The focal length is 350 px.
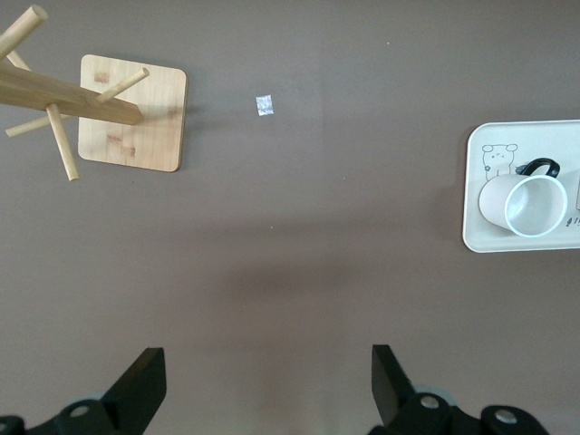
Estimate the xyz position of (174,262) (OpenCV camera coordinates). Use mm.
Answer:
(-206, 71, 608)

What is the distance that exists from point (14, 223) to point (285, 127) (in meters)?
0.484

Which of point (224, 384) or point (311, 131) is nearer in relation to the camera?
point (311, 131)

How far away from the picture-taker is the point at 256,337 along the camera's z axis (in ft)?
2.099

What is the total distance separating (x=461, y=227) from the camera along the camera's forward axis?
610 millimetres

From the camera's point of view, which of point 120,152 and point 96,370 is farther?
point 96,370

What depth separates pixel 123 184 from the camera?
58.0 cm

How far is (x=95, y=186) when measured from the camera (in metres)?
0.579

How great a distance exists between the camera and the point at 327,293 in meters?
0.626

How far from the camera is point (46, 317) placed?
62.2 centimetres

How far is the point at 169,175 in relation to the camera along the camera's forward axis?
57.9 cm

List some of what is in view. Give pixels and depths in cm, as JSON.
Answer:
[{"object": "cup", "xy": [526, 201], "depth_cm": 60.2}, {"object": "tray", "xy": [476, 181], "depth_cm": 59.3}, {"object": "small pale scrap", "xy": [264, 105], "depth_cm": 56.1}]

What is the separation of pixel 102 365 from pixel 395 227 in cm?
58.9

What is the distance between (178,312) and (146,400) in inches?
20.72

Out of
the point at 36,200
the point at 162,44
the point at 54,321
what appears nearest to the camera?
the point at 162,44

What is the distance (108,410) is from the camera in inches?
4.35

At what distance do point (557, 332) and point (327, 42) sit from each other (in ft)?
2.194

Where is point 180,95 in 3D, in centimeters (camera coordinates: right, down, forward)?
(-17.5, -19.6, 54.6)
